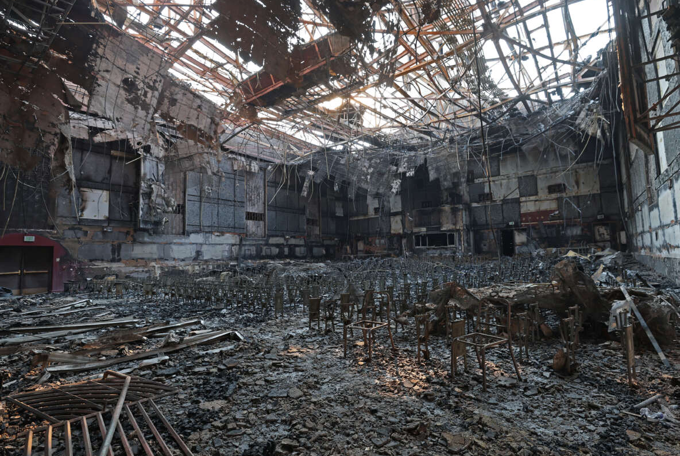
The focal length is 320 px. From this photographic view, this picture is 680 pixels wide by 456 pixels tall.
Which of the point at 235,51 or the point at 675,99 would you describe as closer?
the point at 235,51

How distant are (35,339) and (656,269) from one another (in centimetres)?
1649

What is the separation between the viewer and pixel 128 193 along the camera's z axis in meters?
18.6

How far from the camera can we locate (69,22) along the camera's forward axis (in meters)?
4.91

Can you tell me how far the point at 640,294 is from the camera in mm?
5458

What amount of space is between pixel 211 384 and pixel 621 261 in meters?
16.3

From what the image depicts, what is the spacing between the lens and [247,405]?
351 centimetres

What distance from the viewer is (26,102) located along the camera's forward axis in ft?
19.5

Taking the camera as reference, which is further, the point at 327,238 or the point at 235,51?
the point at 327,238

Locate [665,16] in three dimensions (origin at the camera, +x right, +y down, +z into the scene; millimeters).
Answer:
(4888, -3181, 4800)

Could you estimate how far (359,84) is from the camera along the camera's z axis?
6290 millimetres

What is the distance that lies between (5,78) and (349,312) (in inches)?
304

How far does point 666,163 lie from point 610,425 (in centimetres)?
824

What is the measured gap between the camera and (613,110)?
1440 centimetres

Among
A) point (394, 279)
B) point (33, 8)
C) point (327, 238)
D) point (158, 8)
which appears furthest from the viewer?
point (327, 238)

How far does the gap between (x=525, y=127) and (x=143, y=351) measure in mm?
19962

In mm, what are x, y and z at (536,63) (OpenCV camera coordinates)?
(6944, -5804, 11306)

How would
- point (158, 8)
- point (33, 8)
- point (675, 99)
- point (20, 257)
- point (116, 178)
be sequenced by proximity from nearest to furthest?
point (33, 8) → point (675, 99) → point (158, 8) → point (20, 257) → point (116, 178)

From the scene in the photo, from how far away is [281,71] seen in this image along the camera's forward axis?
16.3ft

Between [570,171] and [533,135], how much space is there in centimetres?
462

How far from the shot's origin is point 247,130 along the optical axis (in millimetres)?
15013

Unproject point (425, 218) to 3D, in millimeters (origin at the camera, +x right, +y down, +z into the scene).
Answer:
(7232, -785, 27029)

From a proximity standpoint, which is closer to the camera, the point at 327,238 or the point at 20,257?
the point at 20,257
